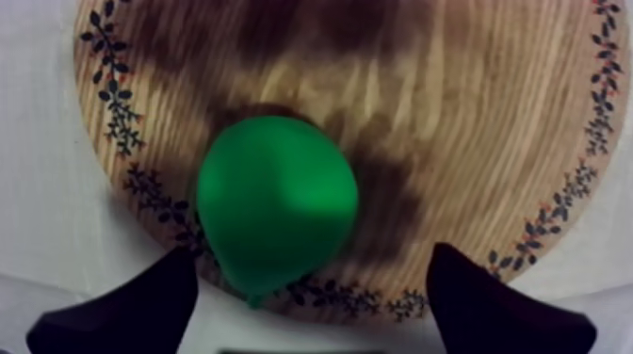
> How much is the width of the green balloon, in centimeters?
6.1 centimeters.
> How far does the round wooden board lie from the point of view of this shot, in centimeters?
17.1 centimeters.
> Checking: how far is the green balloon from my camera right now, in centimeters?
12.4 centimeters.
